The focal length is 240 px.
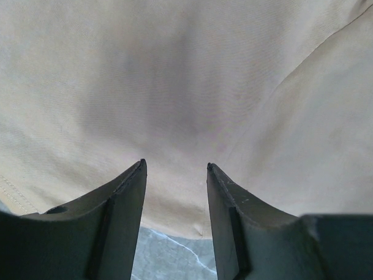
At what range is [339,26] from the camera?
0.149 metres

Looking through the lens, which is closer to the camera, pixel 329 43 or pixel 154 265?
pixel 329 43

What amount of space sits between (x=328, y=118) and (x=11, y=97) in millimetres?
226

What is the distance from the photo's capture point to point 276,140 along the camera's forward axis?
0.606 ft

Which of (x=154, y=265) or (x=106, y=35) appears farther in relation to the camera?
(x=154, y=265)

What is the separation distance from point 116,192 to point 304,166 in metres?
0.164

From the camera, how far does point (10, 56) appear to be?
148 mm

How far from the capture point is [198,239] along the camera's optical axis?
0.763 ft

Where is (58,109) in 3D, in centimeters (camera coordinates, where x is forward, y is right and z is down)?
(16.5, -8.9, -2.1)

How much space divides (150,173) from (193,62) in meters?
0.092

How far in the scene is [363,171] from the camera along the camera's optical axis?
0.204 meters

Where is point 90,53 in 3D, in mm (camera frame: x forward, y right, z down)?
(149, -60, -54)

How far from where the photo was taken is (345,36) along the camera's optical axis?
0.151 meters

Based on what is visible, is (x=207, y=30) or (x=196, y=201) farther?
(x=196, y=201)

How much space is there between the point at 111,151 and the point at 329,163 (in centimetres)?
17.7

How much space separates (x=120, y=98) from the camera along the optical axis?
0.537ft

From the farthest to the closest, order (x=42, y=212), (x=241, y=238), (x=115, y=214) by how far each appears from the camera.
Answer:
(x=42, y=212), (x=115, y=214), (x=241, y=238)

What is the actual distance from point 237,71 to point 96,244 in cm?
13.2

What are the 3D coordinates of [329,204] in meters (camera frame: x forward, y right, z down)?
(0.220, 0.132, 0.059)

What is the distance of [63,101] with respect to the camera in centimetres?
16.3

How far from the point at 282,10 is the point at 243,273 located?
0.144 m

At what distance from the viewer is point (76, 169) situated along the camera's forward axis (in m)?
0.189

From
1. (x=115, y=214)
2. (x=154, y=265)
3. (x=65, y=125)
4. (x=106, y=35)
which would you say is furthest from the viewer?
(x=154, y=265)
